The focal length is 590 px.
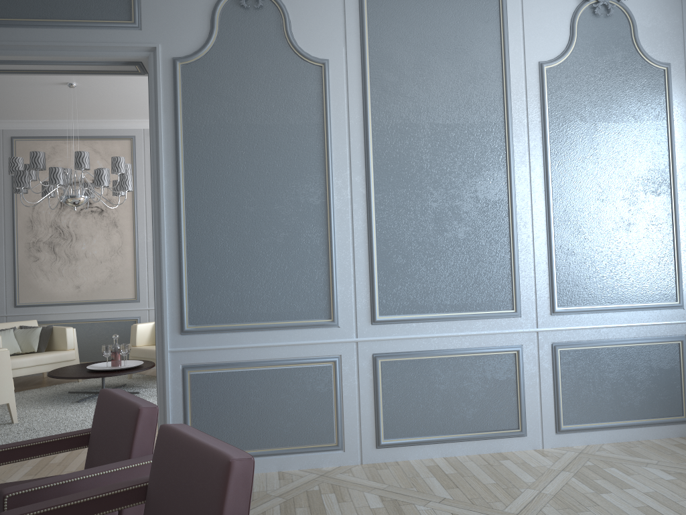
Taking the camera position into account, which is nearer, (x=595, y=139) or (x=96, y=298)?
(x=595, y=139)

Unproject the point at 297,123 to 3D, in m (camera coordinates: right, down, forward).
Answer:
(-0.25, -0.66, 3.19)

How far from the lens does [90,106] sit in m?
5.96

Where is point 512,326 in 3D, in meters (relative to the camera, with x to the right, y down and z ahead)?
(0.94, 0.44, 3.32)

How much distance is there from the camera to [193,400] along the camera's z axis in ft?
10.1

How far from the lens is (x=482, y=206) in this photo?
332 centimetres

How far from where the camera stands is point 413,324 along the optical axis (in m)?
3.24

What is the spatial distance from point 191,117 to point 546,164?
6.48 ft

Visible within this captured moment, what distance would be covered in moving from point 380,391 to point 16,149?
17.3 ft

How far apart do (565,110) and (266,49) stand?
1720 millimetres

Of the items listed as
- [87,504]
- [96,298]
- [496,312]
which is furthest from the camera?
[96,298]

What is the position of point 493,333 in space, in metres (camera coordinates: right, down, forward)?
(0.83, 0.48, 3.29)

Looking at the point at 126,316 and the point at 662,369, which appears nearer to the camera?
the point at 662,369

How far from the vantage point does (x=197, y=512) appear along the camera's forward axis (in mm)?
1432

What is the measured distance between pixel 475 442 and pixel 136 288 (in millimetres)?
4487

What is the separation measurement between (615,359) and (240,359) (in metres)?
2.11

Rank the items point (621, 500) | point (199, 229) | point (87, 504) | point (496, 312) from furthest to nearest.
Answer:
point (496, 312) → point (199, 229) → point (621, 500) → point (87, 504)

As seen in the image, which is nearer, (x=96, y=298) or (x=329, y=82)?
(x=329, y=82)

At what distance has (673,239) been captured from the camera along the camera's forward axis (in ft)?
11.4

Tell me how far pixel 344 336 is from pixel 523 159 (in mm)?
1418

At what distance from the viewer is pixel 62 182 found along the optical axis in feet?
15.5

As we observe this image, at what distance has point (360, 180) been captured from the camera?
3.22 meters

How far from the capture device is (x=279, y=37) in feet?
10.5
